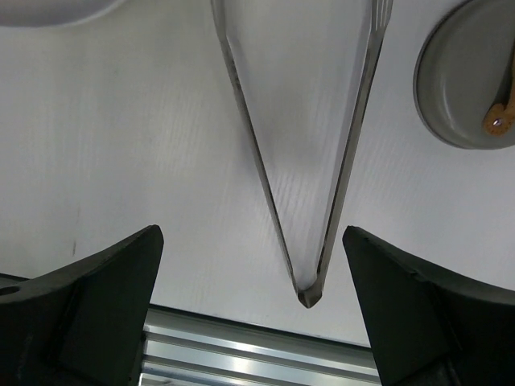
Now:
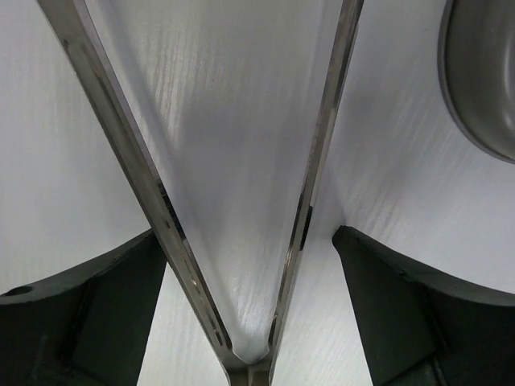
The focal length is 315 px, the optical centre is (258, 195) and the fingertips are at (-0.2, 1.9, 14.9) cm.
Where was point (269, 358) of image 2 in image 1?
[317, 283]
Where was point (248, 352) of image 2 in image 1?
[302, 280]
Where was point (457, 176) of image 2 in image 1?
[428, 158]
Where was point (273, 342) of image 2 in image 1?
[320, 271]
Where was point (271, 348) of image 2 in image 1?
[319, 276]
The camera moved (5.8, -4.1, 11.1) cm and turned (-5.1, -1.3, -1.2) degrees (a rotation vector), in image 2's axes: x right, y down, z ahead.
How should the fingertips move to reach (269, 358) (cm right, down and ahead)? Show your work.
In image 1: (317, 283)
Lens distortion: small
Without the rotation = (317, 283) rotated by (5.1, 1.3, 1.2) degrees = (322, 255)
Disparity in y = 255 - 358 = -103 px
Pixels from centre = 255 - 195 = 60 px
Depth = (focal length * move down - pixels from centre * move ahead) / disparity = (315 * (-4.1) - 60 * 11.1) / (-103) = (-1291.5 - 666) / (-103) = -1957.5 / (-103) = 19.0 cm
Right of the camera = (x - centre x) * depth / focal length = (269 - 258) * 19.0 / 315 = 0.7 cm
Down from the camera = (y - centre y) * depth / focal length = (358 - 195) * 19.0 / 315 = 9.8 cm
Offset = (right, down, depth) - fingertips = (0.7, 9.8, 19.0) - (-0.2, 1.9, 14.9) = (0.9, 7.9, 4.1) cm
Between the fingers? no
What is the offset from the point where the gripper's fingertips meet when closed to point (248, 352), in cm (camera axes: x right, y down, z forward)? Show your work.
In image 1: (302, 280)
Lens distortion: small
Without the rotation = (302, 280) rotated by (5.1, 1.3, 1.2) degrees = (307, 252)
Disparity in y = 252 - 352 = -100 px
Pixels from centre = 252 - 195 = 57 px
Depth = (focal length * move down - pixels from centre * move ahead) / disparity = (315 * (-4.1) - 57 * 11.1) / (-100) = (-1291.5 - 632.7) / (-100) = -1924.2 / (-100) = 19.2 cm
Right of the camera = (x - centre x) * depth / focal length = (248 - 258) * 19.2 / 315 = -0.6 cm
Down from the camera = (y - centre y) * depth / focal length = (352 - 195) * 19.2 / 315 = 9.6 cm
Offset = (right, down, depth) - fingertips = (-0.6, 9.6, 19.2) - (-0.2, 1.9, 14.9) = (-0.4, 7.7, 4.3) cm
Between the fingers? no
